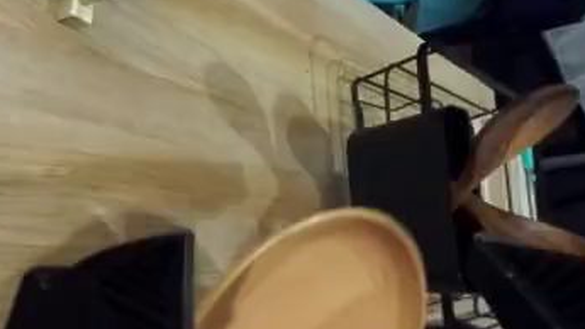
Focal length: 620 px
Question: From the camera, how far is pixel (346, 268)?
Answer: 32.0 centimetres

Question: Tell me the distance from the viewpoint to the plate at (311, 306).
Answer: 31.4 centimetres

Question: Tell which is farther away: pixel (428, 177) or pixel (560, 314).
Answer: Pixel (428, 177)

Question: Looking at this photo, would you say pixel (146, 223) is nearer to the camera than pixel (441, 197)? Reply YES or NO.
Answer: YES

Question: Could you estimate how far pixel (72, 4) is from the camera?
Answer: 35.3 centimetres

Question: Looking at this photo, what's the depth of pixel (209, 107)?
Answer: 47.1 centimetres

